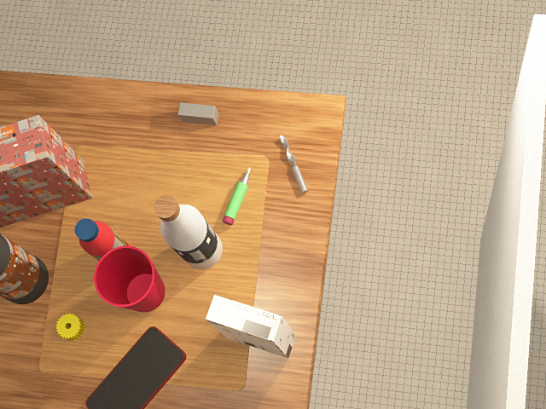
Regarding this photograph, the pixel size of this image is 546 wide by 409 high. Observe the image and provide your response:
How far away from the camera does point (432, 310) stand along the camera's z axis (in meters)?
2.259

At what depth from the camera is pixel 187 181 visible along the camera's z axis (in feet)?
5.013

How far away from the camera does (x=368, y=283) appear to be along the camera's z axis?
90.38 inches

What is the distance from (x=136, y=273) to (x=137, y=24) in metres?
1.220

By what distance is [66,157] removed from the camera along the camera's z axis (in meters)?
1.456

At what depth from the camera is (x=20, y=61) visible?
8.454ft

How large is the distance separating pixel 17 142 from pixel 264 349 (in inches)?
17.50

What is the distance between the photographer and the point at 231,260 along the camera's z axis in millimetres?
1484

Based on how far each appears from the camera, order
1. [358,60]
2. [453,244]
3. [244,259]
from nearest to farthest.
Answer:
[244,259] < [453,244] < [358,60]

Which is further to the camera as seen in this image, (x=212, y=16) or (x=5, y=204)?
(x=212, y=16)

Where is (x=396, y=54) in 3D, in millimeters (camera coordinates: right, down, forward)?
(297, -363, 2442)

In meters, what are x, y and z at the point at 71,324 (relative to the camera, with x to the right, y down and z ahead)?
(-0.293, 0.174, 1.470)

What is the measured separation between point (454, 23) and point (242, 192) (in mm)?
1143

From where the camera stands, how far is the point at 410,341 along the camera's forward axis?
2.246 metres

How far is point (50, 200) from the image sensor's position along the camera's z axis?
59.16 inches

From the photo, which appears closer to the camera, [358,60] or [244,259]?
[244,259]

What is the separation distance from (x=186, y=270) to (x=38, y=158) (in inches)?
10.99
